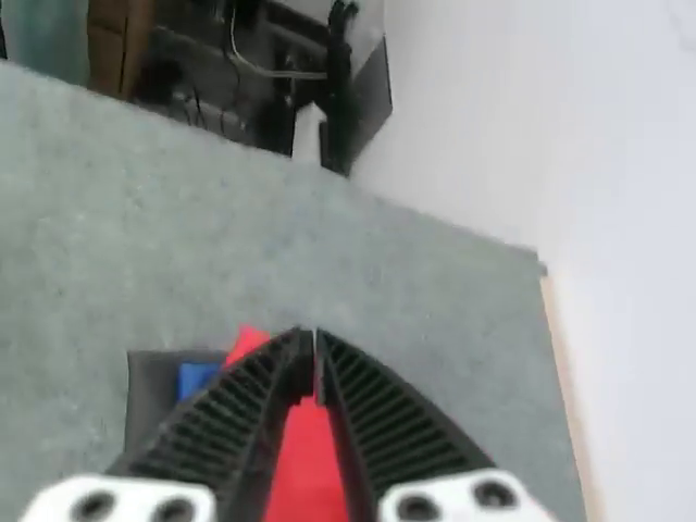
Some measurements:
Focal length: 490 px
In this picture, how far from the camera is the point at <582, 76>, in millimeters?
604

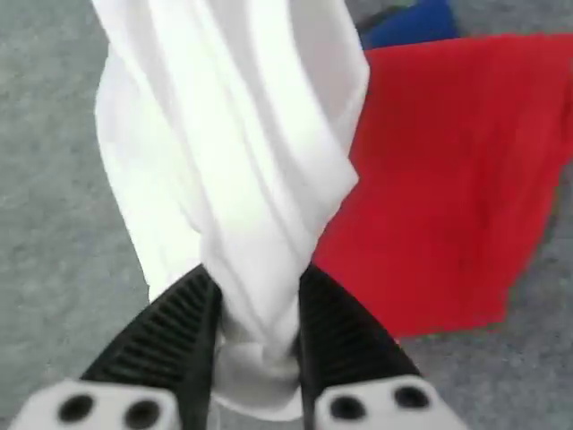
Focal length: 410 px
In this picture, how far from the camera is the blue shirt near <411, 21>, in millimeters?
209

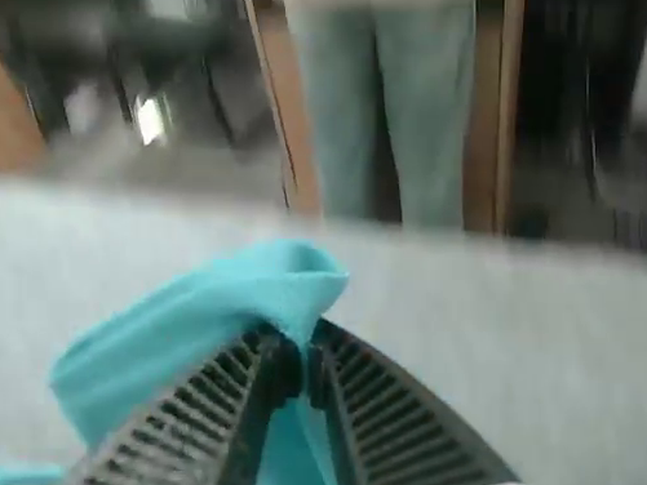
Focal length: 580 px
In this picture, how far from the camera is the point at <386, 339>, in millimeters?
491

